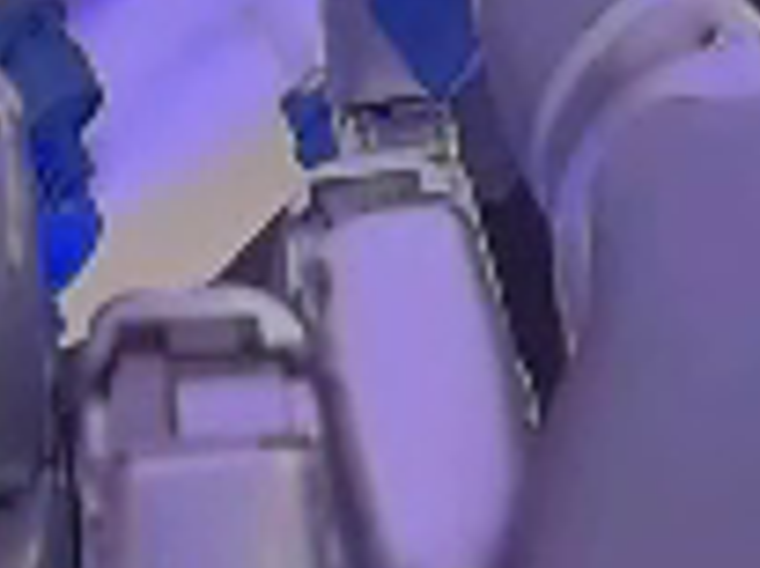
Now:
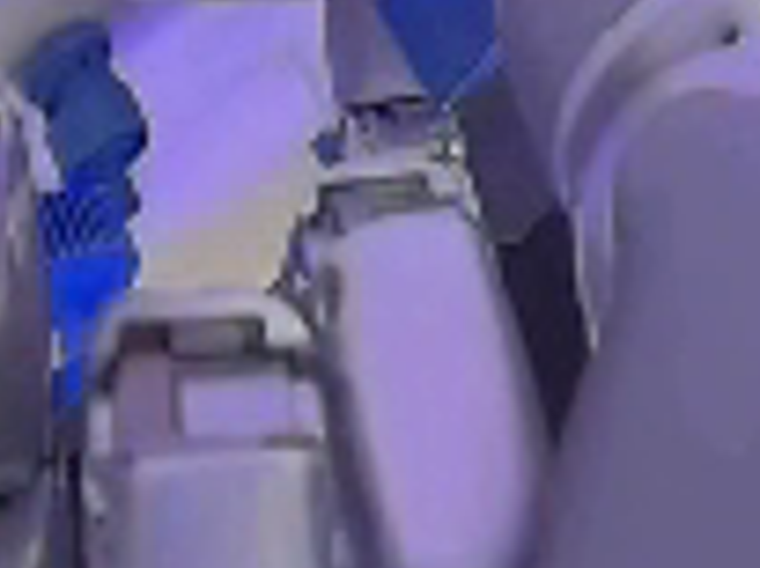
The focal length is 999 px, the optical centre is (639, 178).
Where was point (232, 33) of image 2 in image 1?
out of view
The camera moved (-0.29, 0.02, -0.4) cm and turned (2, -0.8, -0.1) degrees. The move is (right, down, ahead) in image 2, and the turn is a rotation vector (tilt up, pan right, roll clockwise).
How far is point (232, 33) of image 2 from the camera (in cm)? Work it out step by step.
In image 1: out of view, so can't triangulate
Depth ≈ 15.7 cm
